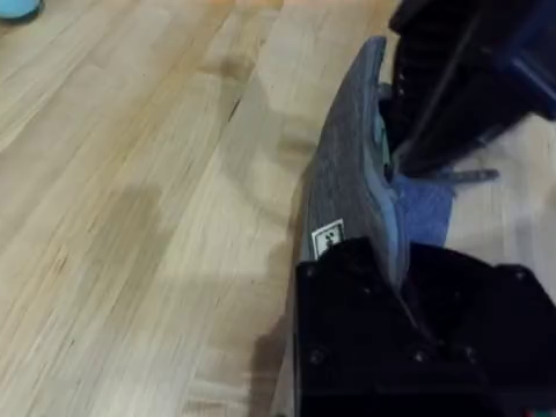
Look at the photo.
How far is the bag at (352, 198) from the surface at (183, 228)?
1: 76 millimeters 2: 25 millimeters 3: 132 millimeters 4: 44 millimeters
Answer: 3
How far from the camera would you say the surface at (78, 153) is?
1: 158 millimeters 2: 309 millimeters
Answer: 2
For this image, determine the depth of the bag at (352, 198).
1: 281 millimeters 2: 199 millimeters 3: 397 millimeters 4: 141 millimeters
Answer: 2
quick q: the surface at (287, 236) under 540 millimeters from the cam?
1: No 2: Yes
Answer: 2
